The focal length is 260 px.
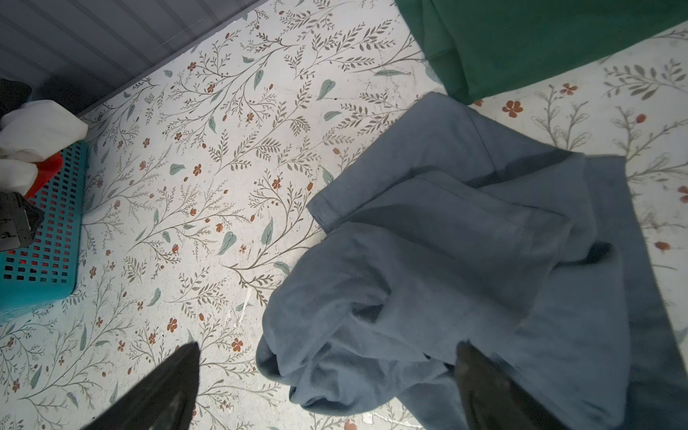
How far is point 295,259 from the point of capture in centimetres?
29.7

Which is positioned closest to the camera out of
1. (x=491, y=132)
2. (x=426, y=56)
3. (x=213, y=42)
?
(x=491, y=132)

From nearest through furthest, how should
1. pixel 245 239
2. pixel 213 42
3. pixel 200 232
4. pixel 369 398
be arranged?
1. pixel 369 398
2. pixel 245 239
3. pixel 200 232
4. pixel 213 42

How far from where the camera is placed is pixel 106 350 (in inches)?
13.89

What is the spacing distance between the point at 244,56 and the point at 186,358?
1.419ft

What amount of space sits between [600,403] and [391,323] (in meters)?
0.13

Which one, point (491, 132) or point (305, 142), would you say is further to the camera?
point (305, 142)

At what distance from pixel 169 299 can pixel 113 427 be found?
0.34 meters

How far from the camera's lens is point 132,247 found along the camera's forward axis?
38.2 centimetres

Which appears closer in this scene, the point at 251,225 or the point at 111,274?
the point at 251,225

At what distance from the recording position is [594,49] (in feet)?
0.75

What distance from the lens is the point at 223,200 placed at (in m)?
0.35

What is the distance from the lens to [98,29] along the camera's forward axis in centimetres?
42.8

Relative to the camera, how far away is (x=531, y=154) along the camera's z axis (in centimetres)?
24.2

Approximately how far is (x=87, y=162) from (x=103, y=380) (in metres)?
0.37

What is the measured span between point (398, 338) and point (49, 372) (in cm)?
53.6

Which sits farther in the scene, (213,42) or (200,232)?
(213,42)

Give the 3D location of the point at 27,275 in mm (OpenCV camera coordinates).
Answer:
(-457, 82, 354)

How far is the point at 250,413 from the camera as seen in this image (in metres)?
0.27

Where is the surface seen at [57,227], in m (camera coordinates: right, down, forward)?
(-0.468, 0.019, 0.402)

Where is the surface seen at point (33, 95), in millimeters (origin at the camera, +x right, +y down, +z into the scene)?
(-646, -232, 503)

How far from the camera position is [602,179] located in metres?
0.22

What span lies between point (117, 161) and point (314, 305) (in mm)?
472
